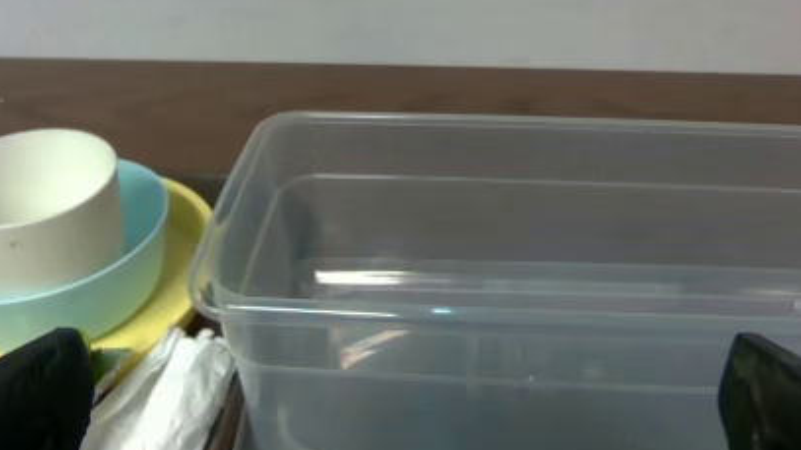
Q1. which direction does the white napkin at column 152, row 421 need to be dragged to reach the cup at column 20, row 199, right or left?
A1. Left.

Q2. Up or down in the image: which way must the white napkin at column 152, row 421 move to reach the cup at column 20, row 199?
A2. Up.

Q3. Would advancing the gripper 5 cm along its pointing direction carry the fingertips beyond the point level with the white napkin at column 152, row 421? Return a boolean.
A3. False

